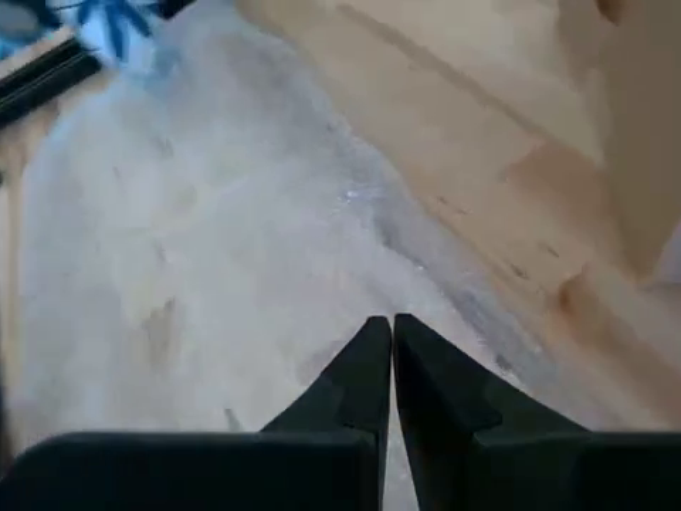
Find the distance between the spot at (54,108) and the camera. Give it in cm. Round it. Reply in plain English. The camera is 54 centimetres from the spot at (54,108).
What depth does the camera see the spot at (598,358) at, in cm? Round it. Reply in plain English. 23 centimetres from the camera.
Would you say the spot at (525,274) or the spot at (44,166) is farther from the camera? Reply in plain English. the spot at (44,166)
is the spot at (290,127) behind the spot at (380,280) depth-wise Yep
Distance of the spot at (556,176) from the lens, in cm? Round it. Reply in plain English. It's roughly 29 centimetres from the lens.
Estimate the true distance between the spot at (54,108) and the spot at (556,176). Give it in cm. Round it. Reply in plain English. They're about 55 centimetres apart.
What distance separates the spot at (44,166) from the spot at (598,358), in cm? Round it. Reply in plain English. roughly 52 centimetres
